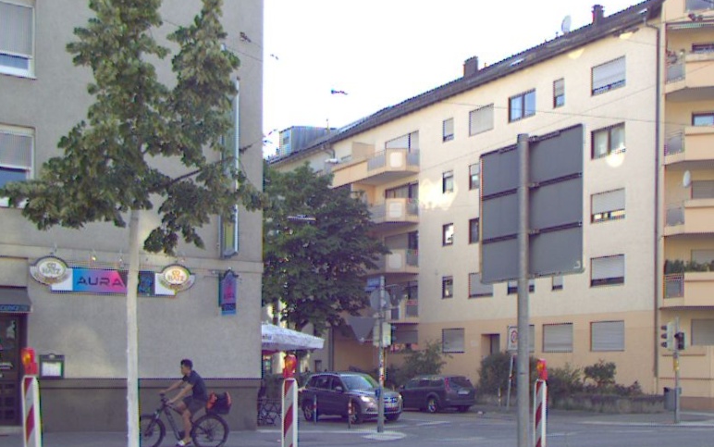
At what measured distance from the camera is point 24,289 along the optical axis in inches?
761

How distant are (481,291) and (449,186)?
20.3 ft

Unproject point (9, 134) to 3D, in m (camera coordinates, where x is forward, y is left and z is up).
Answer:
(19.73, 7.44, 1.80)

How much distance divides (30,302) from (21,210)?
10951 millimetres

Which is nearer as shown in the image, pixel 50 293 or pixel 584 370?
pixel 50 293

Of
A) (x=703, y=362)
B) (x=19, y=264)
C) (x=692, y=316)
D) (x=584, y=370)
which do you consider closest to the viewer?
(x=19, y=264)

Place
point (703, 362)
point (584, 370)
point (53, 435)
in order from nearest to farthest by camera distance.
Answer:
point (53, 435) → point (703, 362) → point (584, 370)

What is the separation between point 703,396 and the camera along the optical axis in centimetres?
3555

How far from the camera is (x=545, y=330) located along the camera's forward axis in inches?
1703

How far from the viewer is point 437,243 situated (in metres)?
50.7

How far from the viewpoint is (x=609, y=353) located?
130 feet

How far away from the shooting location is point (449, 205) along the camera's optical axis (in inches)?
1972

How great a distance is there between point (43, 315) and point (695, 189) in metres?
28.6

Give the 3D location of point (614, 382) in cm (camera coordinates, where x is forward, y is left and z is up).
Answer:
(3564, -1016, -604)

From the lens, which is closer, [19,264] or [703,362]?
[19,264]

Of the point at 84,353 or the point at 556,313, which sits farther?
the point at 556,313

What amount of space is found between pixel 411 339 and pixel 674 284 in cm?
2309

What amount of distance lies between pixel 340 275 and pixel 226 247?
27003mm

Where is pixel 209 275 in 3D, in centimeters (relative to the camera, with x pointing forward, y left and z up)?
(2166, 353, -121)

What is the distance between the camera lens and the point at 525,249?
12343mm

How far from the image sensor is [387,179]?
55.4 m

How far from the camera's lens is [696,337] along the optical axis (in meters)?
37.8

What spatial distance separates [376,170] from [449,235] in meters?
7.08
